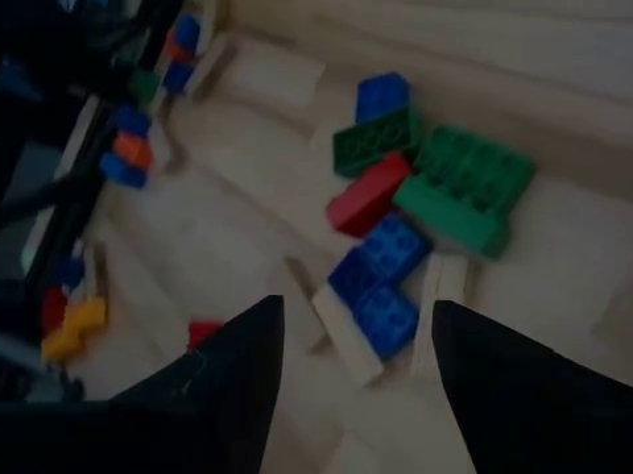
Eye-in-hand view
Between the spot at pixel (355, 169) and the spot at pixel (559, 207), what's closest to the camera?
spot at pixel (559, 207)
In terms of depth, which comes first from the camera: the spot at pixel (412, 179) or the spot at pixel (79, 263)?
spot at pixel (412, 179)
How far does the spot at pixel (377, 120) lie from the point of view of this shot, in centimeters?
29.4
Can you measure the spot at pixel (412, 179) to the spot at pixel (463, 204), in centimeters?
3.7
Which is nearer to us in this shot, the spot at pixel (463, 204) or the spot at pixel (260, 121)?
spot at pixel (463, 204)
